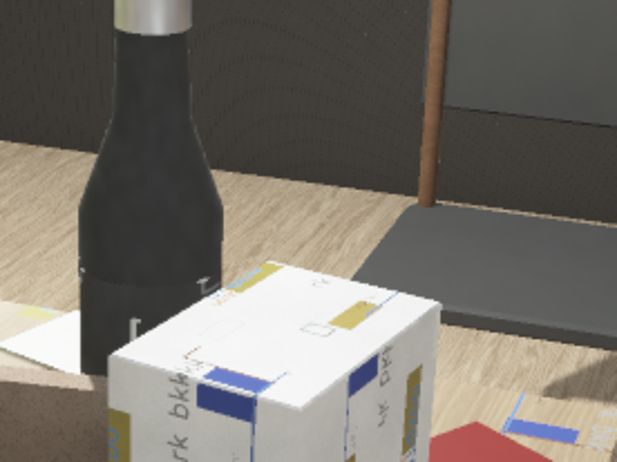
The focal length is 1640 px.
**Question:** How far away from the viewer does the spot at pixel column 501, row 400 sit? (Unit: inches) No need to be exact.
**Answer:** Around 33 inches.

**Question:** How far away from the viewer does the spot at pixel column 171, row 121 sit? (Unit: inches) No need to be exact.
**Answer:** Around 26 inches.

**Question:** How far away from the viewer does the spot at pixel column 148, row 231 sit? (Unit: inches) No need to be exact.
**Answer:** Around 26 inches.

